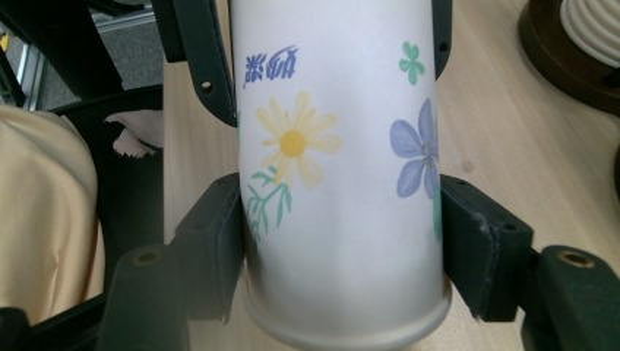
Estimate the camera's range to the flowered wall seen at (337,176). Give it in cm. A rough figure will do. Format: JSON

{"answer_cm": 6}

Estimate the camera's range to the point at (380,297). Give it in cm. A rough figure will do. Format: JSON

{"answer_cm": 6}

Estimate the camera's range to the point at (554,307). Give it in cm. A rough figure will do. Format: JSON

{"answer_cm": 5}

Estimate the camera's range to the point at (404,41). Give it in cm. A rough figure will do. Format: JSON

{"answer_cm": 6}

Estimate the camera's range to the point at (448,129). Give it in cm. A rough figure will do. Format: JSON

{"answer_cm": 16}

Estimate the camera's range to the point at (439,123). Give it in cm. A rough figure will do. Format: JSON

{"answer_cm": 17}

